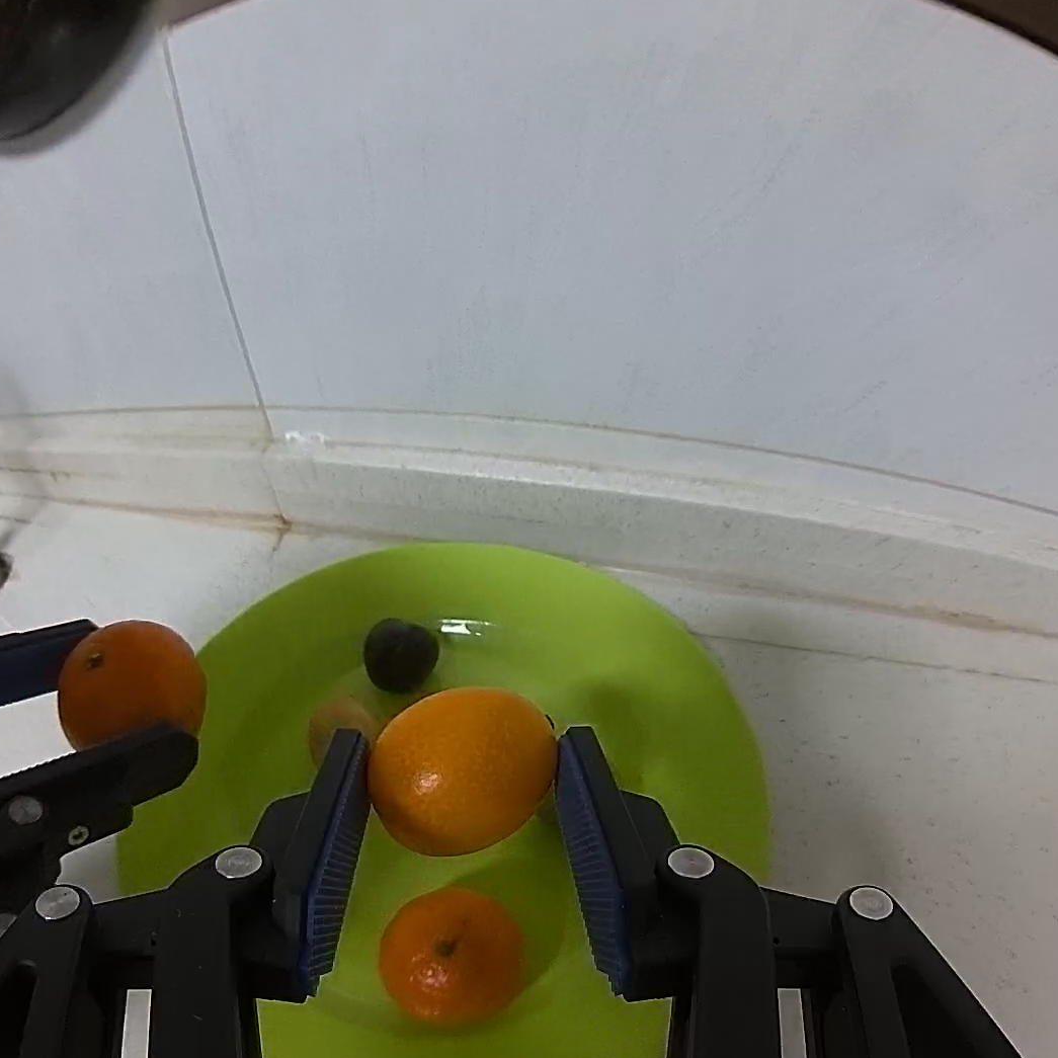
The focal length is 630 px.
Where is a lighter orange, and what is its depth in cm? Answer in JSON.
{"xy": [462, 769], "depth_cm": 10.4}
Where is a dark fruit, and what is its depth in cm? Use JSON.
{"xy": [401, 653], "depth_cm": 21.6}
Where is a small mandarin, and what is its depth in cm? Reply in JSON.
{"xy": [452, 957], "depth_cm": 13.3}
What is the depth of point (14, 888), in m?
0.077
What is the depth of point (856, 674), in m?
0.216
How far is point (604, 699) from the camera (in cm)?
21.3
